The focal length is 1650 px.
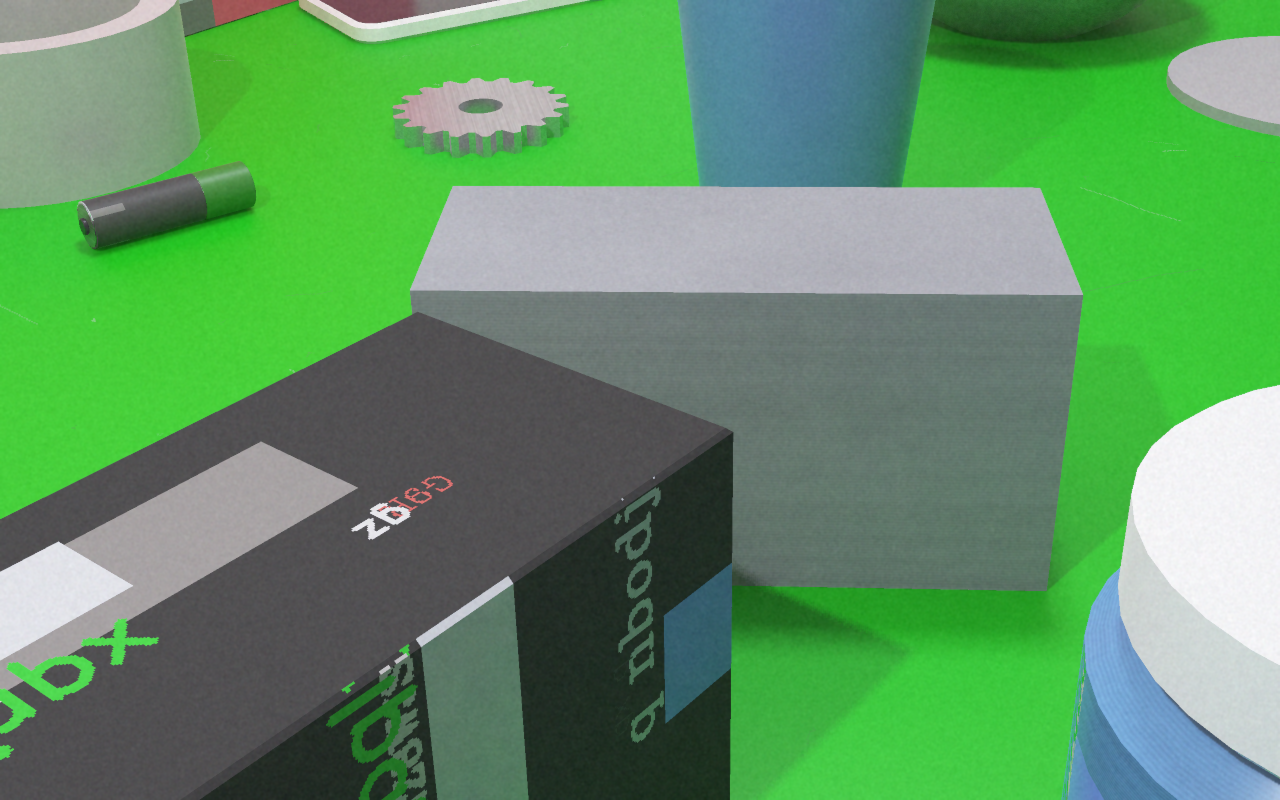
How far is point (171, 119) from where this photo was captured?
528 mm

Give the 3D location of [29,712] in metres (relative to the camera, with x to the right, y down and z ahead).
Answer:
(-0.068, 0.035, 0.184)

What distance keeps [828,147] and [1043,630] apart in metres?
0.16

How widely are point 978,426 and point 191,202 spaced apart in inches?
10.66

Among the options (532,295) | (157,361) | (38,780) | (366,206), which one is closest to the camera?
(38,780)

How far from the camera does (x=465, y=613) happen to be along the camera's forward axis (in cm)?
20.0

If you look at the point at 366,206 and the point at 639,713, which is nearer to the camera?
the point at 639,713

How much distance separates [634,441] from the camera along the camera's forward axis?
0.764 feet

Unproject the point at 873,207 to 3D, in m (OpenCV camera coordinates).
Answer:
(0.047, -0.038, 0.328)

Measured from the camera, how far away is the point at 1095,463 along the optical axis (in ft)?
1.20

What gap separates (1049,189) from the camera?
50.2 centimetres

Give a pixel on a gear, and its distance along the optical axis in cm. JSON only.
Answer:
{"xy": [481, 117], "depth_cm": 54.7}

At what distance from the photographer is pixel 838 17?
0.41m

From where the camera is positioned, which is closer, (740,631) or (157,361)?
(740,631)

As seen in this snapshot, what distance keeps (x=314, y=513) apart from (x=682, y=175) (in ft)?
1.04

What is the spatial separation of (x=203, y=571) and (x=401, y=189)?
1.044 feet

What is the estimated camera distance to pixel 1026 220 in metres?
0.32

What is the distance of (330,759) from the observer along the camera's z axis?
18.7 cm
